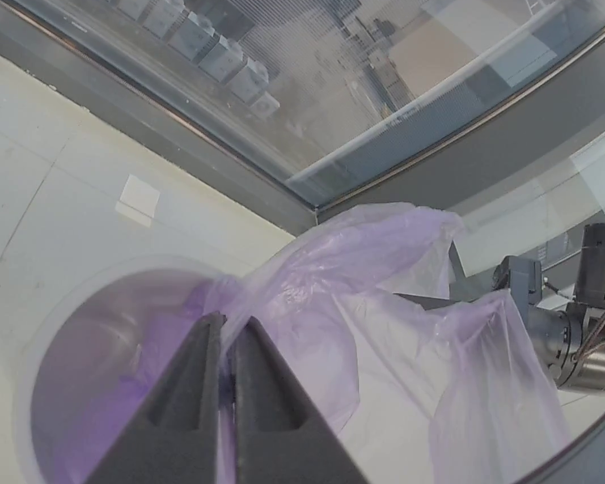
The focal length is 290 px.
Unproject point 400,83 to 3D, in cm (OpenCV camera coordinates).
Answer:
(21.2, -30.2, 54.2)

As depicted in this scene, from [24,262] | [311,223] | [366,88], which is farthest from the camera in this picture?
[311,223]

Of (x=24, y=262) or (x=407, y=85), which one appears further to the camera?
(x=407, y=85)

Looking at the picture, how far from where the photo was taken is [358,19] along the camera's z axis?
1.379 feet

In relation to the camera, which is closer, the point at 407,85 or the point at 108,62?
the point at 108,62

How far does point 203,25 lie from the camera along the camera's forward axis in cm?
38.0

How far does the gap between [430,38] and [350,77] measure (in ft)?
0.573

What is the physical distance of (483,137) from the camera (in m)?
0.588

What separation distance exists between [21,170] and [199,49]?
14.42 inches

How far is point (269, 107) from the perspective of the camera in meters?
0.549

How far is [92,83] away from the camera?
0.363m

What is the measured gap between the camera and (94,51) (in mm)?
362

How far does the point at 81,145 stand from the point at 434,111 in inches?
27.96

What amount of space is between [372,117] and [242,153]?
0.300 m

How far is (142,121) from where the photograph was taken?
0.441 meters

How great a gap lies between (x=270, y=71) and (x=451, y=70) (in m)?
0.374

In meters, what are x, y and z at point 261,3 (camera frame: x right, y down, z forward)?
(-0.044, -0.378, 0.371)

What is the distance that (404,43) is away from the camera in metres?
0.470

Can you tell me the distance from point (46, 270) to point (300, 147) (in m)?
0.554

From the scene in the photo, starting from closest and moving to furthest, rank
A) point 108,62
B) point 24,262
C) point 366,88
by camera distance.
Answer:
point 24,262 < point 108,62 < point 366,88

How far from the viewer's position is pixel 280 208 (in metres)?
0.727

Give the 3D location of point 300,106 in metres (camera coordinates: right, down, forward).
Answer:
(0.005, -0.269, 0.559)

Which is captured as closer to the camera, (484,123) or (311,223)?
(484,123)
